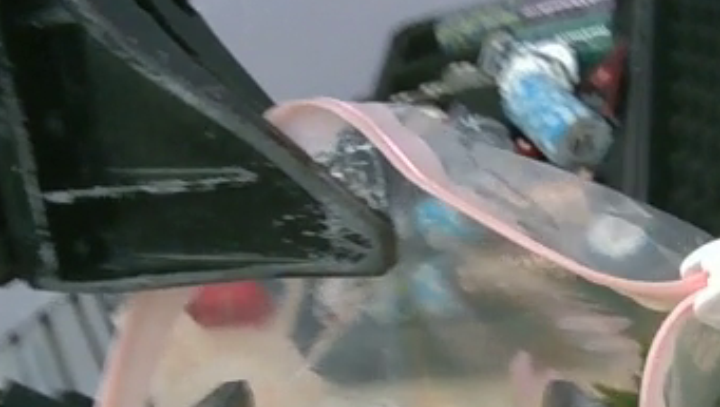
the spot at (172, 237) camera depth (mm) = 220
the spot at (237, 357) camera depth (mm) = 258
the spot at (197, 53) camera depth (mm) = 218
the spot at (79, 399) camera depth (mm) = 483
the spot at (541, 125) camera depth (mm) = 561
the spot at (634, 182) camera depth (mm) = 516
